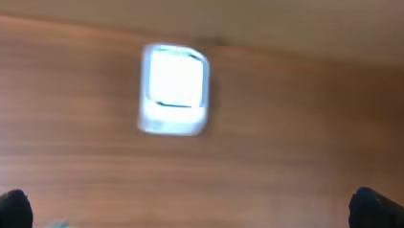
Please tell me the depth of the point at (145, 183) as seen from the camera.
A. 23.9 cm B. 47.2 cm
B.
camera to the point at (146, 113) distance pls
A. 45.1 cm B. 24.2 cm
A.
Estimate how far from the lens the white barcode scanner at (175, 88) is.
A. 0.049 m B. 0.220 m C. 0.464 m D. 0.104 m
C.
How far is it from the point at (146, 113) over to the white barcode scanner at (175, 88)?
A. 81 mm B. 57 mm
B.
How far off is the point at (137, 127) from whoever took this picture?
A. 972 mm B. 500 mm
B.
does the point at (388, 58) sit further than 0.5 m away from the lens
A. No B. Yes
B.
